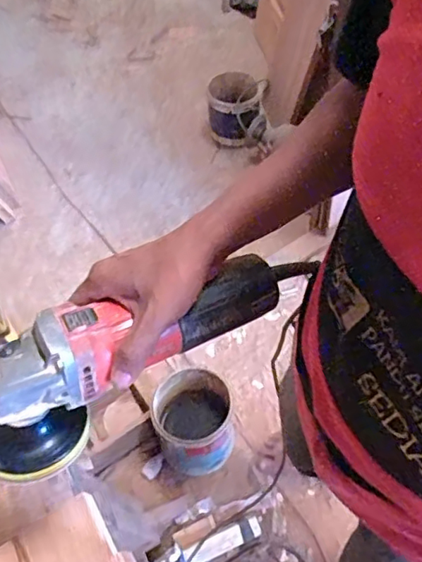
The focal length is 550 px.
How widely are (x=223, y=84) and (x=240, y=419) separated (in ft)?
3.974

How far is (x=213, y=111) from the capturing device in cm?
189.2

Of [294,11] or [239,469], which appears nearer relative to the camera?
[239,469]

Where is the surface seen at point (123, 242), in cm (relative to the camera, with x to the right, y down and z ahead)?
(-29.2, -13.4, 182.2)

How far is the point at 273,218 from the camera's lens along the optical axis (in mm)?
445

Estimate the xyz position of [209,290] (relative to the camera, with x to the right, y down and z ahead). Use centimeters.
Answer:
(-0.1, 0.7, 45.1)

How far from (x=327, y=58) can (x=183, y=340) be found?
3.179 ft

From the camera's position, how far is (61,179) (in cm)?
206.3

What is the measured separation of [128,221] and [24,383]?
4.908 feet

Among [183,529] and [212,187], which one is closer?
[183,529]

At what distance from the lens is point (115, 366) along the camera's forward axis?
1.349 ft

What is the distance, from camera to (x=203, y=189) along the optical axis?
1946 mm

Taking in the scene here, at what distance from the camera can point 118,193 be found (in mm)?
1914

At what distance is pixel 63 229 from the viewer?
1.941 m

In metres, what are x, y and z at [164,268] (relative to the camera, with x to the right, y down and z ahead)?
(-0.035, -0.011, 0.414)

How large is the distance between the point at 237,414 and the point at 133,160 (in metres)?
1.022

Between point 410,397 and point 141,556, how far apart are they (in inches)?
43.10

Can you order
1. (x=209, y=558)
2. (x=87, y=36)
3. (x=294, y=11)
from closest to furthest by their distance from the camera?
(x=209, y=558) < (x=294, y=11) < (x=87, y=36)

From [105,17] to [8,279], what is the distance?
4.963ft

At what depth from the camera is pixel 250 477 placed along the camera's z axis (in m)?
1.403

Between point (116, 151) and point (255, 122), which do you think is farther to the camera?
point (116, 151)

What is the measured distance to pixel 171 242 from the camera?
42.1cm

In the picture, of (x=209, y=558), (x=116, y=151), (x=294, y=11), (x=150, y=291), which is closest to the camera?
(x=150, y=291)
